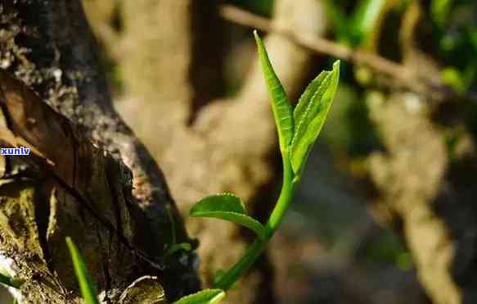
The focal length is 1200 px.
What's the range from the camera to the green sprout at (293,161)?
29.2 centimetres
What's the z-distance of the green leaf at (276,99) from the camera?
28.2 centimetres
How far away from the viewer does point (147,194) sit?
31.3 centimetres
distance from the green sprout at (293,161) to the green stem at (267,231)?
1.9 centimetres
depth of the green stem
29.6 centimetres
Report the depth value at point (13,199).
25.4 centimetres
